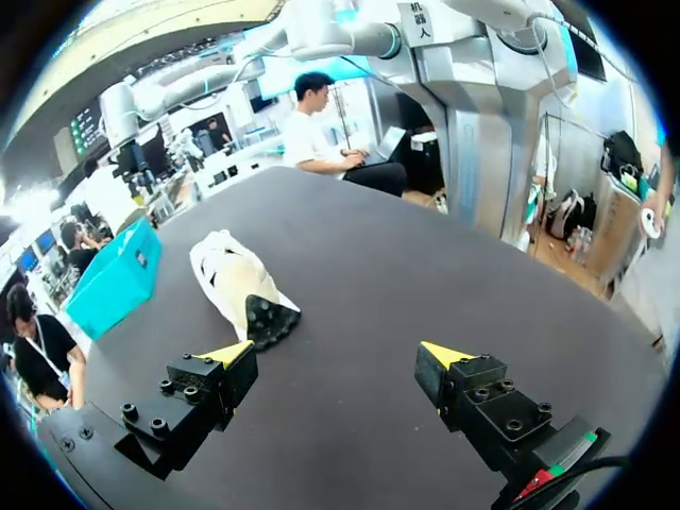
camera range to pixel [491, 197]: 0.563 meters.
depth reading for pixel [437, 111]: 0.557 meters.
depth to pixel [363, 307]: 0.293 meters.
